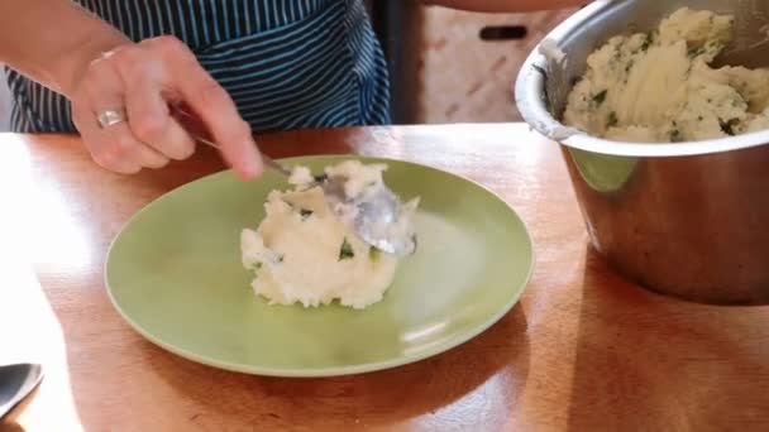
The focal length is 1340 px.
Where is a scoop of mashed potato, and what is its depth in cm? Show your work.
Location: (319, 244)
Edge pixels: (252, 282), (416, 200)
Size in the image = sqrt((416 - 252)^2 + (282 - 200)^2) = 183 px
Physical size ≈ 11.2 cm
Distance from the camera = focal length * physical size / size in the image = 1340 * 11.2 / 183 = 82.0 cm
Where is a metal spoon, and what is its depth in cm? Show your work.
Location: (367, 206)
Edge pixels: (175, 110), (415, 241)
Size in the image = sqrt((415 - 175)^2 + (241 - 110)^2) = 273 px
Physical size ≈ 17.0 cm
Distance from the camera = focal length * physical size / size in the image = 1340 * 17.0 / 273 = 83.4 cm
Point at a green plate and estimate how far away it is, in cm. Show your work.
Location: (323, 341)
Edge pixels: (106, 284), (531, 269)
Size in the image = sqrt((531 - 106)^2 + (284 - 269)^2) = 425 px
Physical size ≈ 25.8 cm
Distance from the camera = focal length * physical size / size in the image = 1340 * 25.8 / 425 = 81.3 cm
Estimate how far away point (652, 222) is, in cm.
76.5
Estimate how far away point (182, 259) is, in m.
0.85
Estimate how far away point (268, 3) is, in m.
1.01
